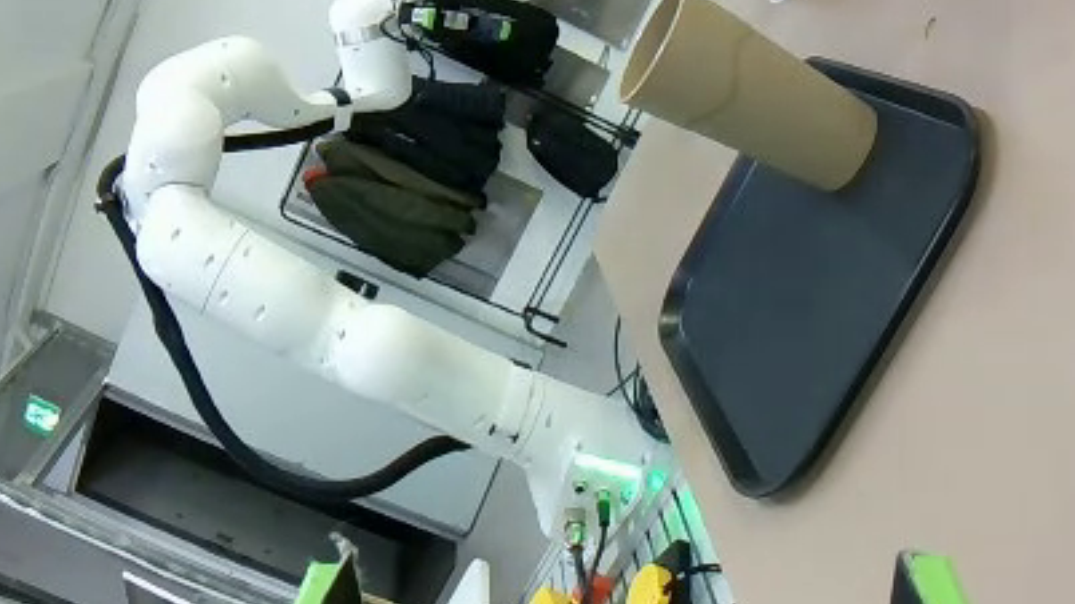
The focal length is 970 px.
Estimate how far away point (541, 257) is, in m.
4.641
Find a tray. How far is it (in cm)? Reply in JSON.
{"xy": [798, 284], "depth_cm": 63.7}
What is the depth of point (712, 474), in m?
0.634
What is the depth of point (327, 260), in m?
4.451
